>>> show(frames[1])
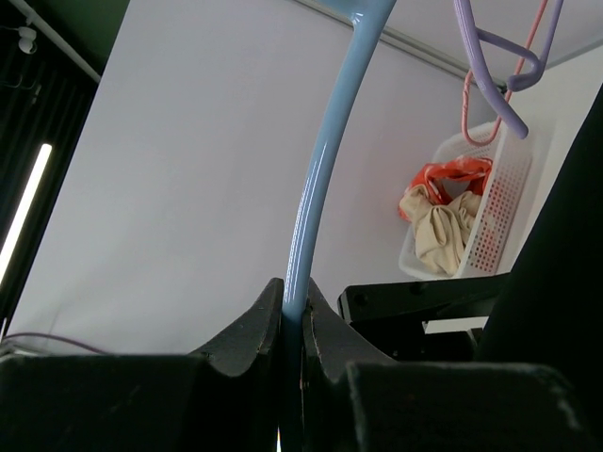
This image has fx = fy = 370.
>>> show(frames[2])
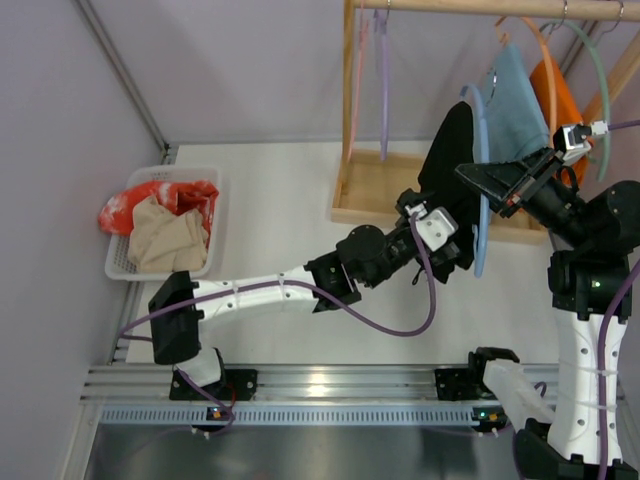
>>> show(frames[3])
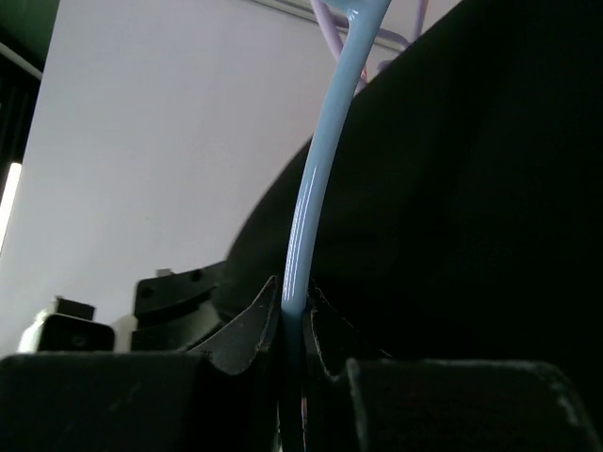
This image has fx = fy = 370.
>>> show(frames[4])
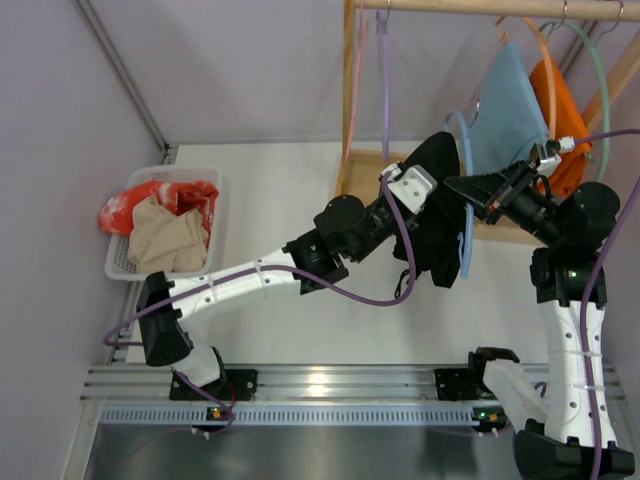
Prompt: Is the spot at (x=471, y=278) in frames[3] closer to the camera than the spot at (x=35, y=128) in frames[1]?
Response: Yep

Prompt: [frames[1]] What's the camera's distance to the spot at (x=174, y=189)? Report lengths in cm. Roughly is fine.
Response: About 88 cm

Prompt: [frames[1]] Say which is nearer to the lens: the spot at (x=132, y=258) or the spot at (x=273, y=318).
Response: The spot at (x=273, y=318)

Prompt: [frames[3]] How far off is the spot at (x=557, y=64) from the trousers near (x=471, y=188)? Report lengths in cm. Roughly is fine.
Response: About 5 cm

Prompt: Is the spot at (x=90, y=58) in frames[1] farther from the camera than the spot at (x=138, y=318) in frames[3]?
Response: Yep

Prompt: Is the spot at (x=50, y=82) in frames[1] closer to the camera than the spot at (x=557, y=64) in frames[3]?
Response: Nope

